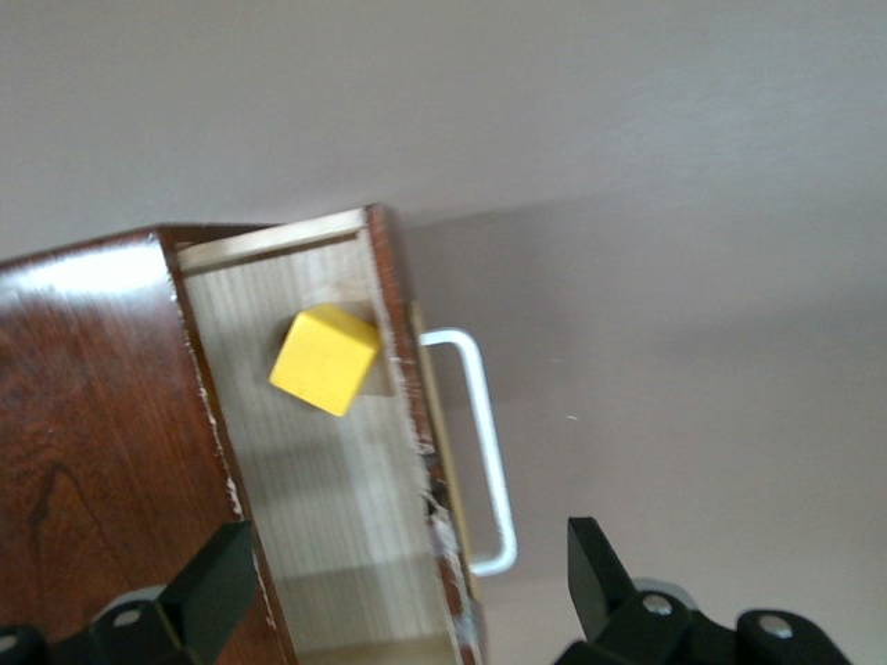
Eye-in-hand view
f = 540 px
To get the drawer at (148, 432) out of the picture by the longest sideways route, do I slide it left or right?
Right
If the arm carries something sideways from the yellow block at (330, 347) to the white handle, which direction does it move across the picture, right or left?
Right
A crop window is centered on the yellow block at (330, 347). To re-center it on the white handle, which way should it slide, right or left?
Right
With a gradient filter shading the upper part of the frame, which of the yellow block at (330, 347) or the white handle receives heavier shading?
The yellow block
